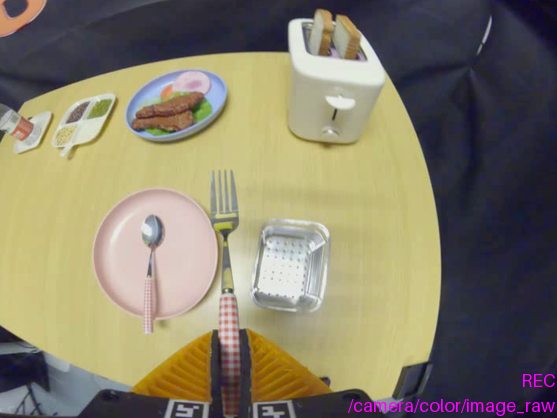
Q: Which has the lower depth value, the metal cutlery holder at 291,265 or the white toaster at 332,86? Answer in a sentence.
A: The white toaster is closest.
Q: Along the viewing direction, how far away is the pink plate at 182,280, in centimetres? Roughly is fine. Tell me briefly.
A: Roughly 32 cm.
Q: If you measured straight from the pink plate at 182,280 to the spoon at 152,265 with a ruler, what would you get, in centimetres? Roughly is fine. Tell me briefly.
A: About 5 cm apart.
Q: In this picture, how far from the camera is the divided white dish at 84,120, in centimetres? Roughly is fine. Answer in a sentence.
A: That's 40 cm.
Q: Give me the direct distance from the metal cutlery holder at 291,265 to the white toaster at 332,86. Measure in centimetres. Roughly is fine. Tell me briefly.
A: Approximately 27 cm.
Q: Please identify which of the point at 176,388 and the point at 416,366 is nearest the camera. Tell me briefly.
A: Looks like the point at 176,388.
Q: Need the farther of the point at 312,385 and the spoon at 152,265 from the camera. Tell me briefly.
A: Probably the spoon at 152,265.
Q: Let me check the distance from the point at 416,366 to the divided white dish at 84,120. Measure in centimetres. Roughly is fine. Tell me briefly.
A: Close to 81 cm.
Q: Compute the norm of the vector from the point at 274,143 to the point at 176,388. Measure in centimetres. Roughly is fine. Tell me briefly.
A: Roughly 40 cm.
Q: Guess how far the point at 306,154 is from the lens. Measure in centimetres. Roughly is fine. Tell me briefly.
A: 41 cm from the camera.
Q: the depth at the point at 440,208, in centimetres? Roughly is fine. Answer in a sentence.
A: The point at 440,208 sits about 67 cm away.
